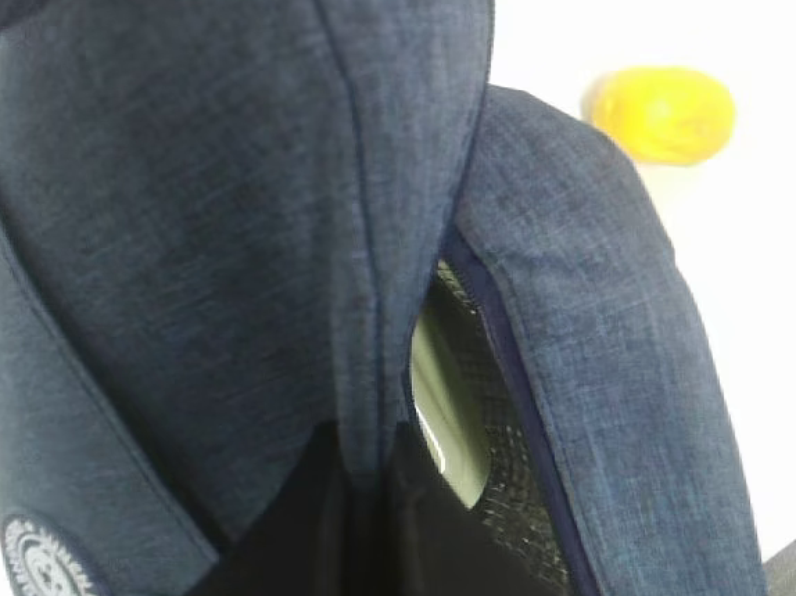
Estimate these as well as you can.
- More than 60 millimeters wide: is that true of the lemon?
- No
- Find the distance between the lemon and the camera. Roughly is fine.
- It's about 329 millimeters away.
